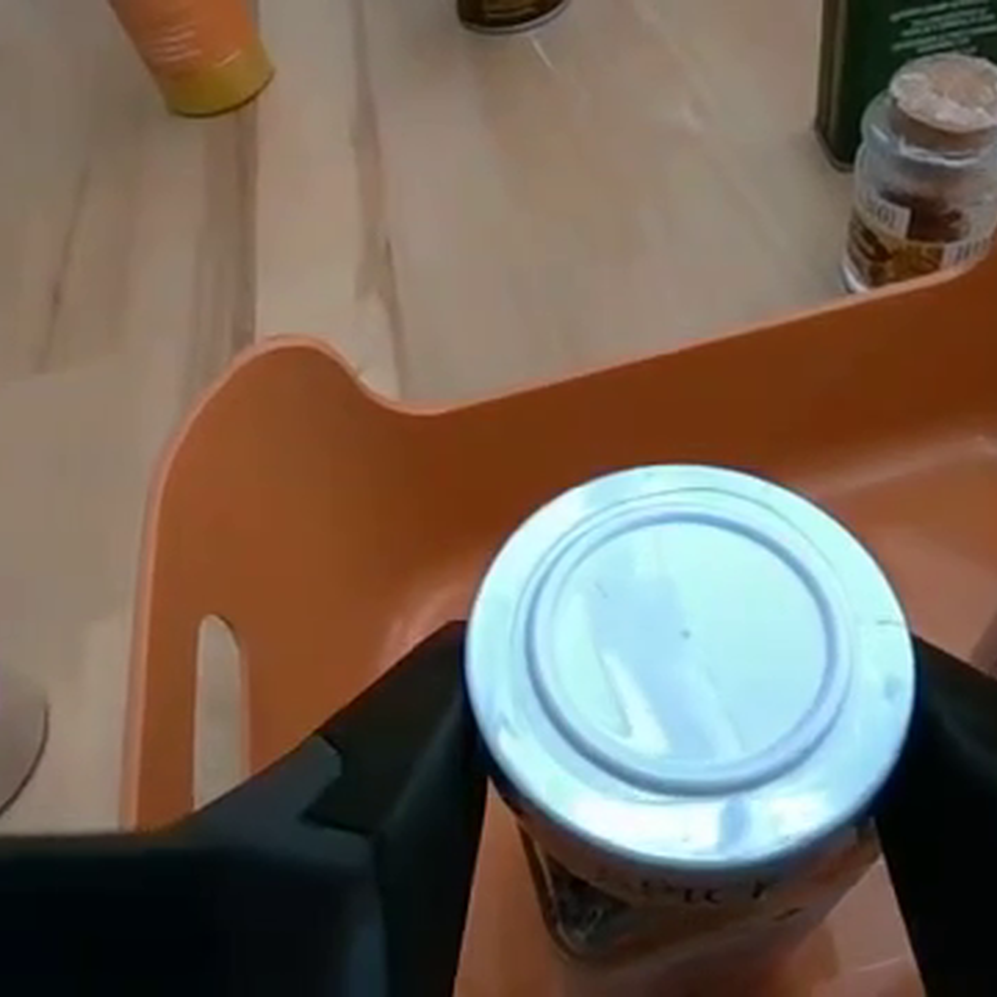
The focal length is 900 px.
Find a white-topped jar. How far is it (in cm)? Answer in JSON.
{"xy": [690, 666], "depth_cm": 8.5}
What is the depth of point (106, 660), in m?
0.225
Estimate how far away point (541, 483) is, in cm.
20.8
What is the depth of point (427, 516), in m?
0.207
